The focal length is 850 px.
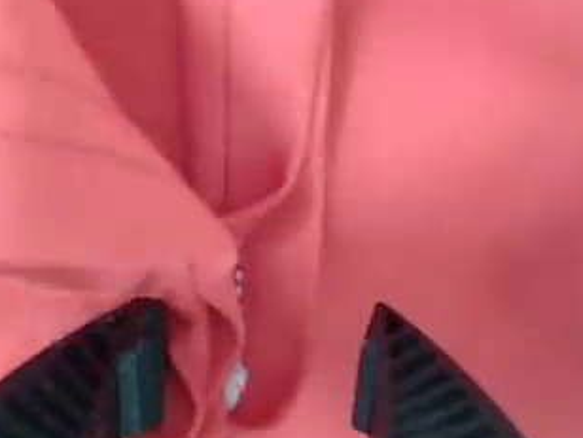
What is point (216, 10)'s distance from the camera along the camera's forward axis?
4.49 inches

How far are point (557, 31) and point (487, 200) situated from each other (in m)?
0.026

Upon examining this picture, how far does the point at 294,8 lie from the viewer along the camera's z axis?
11.2cm

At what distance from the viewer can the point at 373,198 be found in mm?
128

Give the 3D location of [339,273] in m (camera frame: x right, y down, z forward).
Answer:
(0.007, 0.009, 0.135)

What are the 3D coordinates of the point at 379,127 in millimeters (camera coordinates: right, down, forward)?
(13, -13, 123)

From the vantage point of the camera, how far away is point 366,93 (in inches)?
4.74

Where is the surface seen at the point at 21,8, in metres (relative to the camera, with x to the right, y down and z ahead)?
(-0.035, -0.027, 0.108)

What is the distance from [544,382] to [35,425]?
8.2 centimetres

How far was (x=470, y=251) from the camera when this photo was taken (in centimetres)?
13.2

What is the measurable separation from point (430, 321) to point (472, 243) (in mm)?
15

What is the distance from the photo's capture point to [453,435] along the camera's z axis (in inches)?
4.02

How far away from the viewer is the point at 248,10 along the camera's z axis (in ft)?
0.371

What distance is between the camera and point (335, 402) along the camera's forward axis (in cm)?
14.5

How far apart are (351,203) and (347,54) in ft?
0.076

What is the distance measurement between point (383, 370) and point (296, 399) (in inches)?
1.29

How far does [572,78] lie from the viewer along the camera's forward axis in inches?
4.65

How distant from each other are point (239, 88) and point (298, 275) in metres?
0.032
